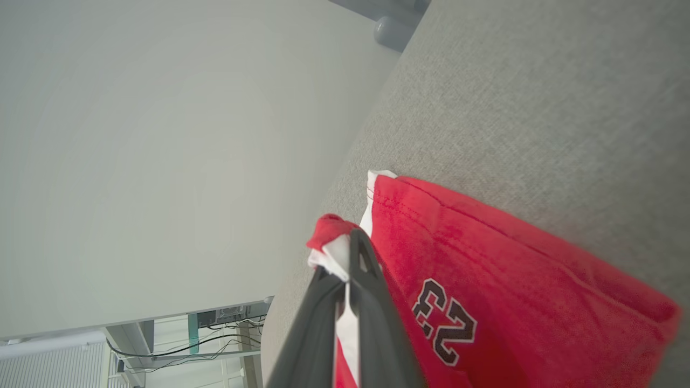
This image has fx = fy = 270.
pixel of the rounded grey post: (393, 29)
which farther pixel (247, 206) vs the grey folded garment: Not in view
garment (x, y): (485, 291)
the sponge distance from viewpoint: Sponge not visible
